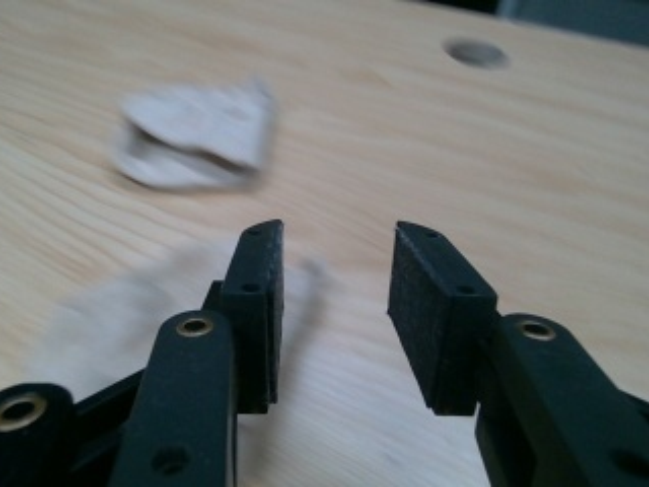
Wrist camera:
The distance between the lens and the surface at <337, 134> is 11.0 inches.
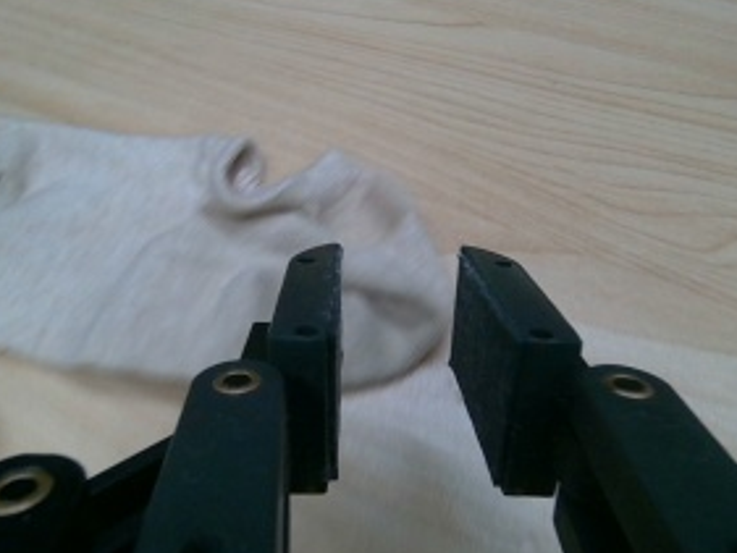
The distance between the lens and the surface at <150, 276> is 6.2 inches.
